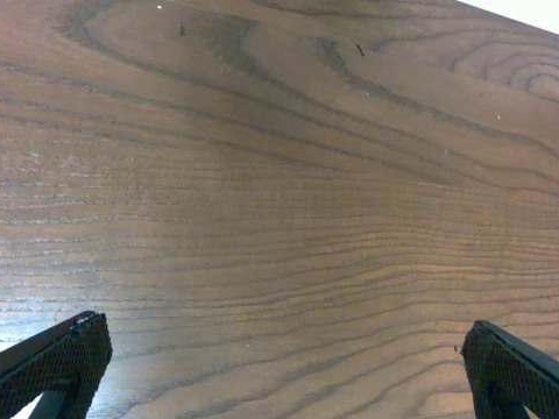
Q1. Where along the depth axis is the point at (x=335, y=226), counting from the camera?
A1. about 28.7 cm

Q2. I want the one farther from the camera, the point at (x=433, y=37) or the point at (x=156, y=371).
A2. the point at (x=433, y=37)

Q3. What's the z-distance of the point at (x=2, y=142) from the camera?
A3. about 22.1 cm

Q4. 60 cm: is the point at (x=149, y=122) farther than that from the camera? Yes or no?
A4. no

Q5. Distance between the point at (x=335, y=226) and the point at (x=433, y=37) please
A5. about 18.5 cm

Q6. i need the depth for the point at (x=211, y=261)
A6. about 25.8 cm

